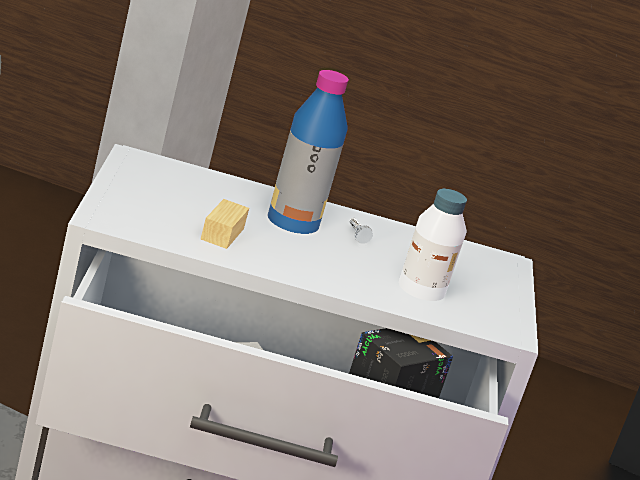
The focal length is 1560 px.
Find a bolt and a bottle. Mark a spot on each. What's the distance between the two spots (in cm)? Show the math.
Bolt: at (361, 231), depth ≈ 161.9 cm
Bottle: at (435, 247), depth ≈ 152.5 cm
Offset across the image ≈ 7.2 cm
Depth offset = 161.9 - 152.5 = 9.4 cm
Distance = √(offset across the image² + depth offset²) = √(7.2² + 9.4²) = 11.8 cm
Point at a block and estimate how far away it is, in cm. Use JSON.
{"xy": [224, 223], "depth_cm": 153.1}
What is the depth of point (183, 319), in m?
1.648
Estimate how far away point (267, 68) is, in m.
4.420
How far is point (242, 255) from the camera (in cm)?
153.5
